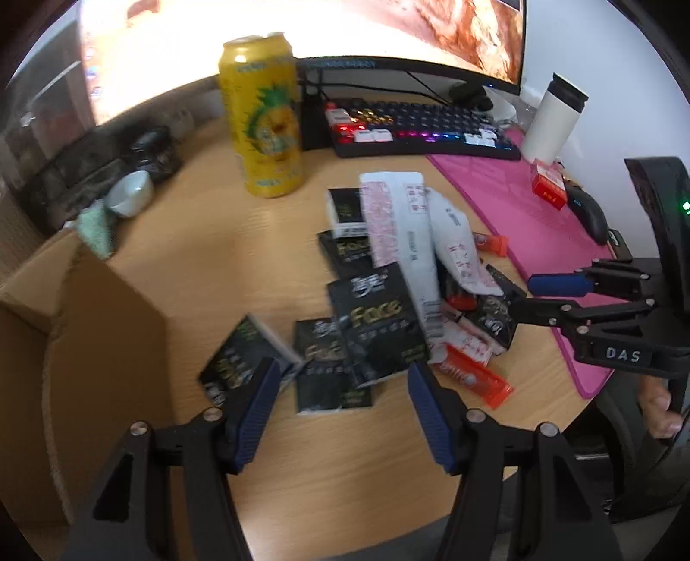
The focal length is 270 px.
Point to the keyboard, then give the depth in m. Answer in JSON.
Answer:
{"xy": [427, 130], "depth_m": 0.286}

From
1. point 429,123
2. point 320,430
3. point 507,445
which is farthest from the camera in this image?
point 429,123

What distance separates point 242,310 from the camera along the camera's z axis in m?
0.191

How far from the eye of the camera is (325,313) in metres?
0.193

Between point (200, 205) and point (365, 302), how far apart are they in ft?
0.696

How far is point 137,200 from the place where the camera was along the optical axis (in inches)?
8.69

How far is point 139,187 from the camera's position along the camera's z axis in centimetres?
21.9

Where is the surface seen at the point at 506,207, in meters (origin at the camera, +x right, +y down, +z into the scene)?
(0.191, -0.098, 0.258)

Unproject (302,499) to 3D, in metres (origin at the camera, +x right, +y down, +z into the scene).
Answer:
(-0.027, 0.136, 0.132)

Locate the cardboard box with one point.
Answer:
[86,328]

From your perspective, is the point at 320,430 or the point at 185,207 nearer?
the point at 320,430

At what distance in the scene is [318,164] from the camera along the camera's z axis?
0.273 m

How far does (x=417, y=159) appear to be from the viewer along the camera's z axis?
289 mm

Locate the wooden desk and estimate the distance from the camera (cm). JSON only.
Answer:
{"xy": [194, 268], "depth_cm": 20.7}

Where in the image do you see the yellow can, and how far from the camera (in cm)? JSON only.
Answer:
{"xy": [263, 117], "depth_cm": 16.6}

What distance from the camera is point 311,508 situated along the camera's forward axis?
0.422 ft

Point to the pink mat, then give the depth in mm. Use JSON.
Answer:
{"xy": [539, 225], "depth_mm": 251}

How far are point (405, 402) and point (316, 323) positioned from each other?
0.264 feet

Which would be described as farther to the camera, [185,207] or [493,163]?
[493,163]

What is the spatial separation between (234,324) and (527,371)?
23.7 centimetres

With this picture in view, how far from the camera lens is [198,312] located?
0.619 feet

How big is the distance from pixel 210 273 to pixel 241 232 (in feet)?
0.156
